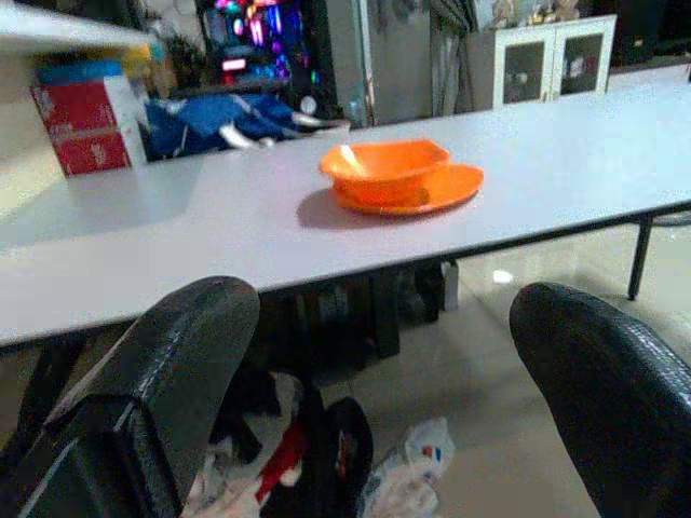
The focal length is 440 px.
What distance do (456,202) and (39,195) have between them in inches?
32.32

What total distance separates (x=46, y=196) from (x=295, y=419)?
2.206 ft

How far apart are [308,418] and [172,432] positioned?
0.952 m

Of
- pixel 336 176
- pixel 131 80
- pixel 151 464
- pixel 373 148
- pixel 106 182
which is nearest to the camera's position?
pixel 151 464

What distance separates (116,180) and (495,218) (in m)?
0.772

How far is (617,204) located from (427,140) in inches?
10.52

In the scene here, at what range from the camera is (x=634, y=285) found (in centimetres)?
138.6

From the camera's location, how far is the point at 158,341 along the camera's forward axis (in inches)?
2.74

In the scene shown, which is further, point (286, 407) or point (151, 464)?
point (286, 407)

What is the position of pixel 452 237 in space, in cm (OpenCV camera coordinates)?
(11.4, -2.2, 48.6)

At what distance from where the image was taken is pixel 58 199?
83.6cm

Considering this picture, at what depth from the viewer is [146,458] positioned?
0.062 metres

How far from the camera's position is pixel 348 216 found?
57.7 centimetres

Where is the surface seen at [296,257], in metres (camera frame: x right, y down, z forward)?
(-0.058, -0.001, 0.484)

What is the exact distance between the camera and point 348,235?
1.705ft

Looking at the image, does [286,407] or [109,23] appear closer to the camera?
[286,407]

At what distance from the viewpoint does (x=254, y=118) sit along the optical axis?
3.751 ft

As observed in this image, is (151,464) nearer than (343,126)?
Yes

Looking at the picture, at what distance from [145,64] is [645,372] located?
4.223 ft

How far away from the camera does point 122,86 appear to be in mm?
1043

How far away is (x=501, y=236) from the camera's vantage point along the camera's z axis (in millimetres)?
473

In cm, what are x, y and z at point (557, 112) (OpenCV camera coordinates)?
(46.7, -32.6, 98.3)

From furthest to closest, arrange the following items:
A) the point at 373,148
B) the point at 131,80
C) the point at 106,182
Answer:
1. the point at 131,80
2. the point at 106,182
3. the point at 373,148
